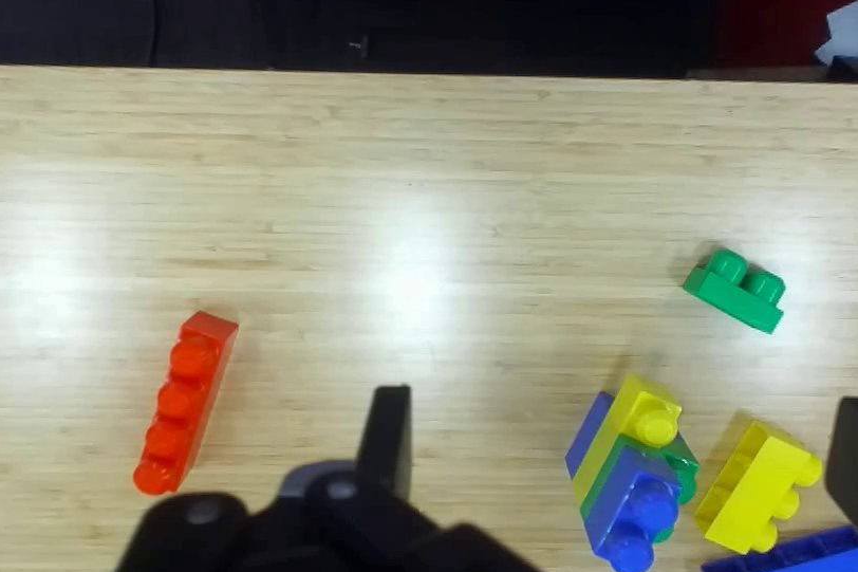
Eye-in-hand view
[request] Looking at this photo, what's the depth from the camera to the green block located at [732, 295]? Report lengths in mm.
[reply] Maybe 535 mm.
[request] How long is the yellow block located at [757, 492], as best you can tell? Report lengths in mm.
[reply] 98 mm end to end.
